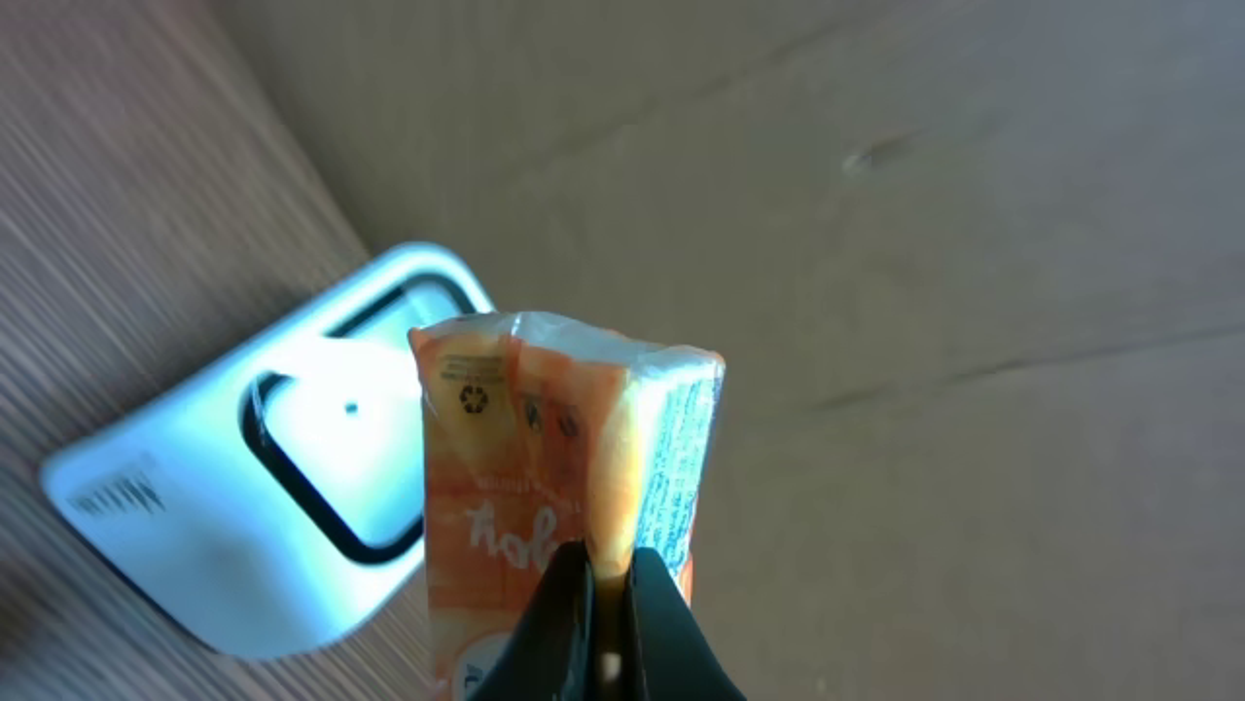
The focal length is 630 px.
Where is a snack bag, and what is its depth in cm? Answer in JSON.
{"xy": [569, 407], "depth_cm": 8.8}
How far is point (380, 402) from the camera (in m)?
0.201
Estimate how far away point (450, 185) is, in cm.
29.0
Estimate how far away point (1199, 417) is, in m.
0.237
